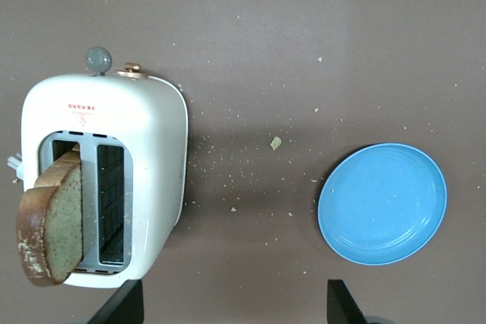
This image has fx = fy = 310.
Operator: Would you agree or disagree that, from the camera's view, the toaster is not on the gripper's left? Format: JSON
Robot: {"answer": "disagree"}
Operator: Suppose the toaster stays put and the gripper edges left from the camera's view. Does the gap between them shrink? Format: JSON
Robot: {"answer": "yes"}
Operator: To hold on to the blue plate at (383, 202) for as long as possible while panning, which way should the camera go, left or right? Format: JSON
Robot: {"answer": "right"}
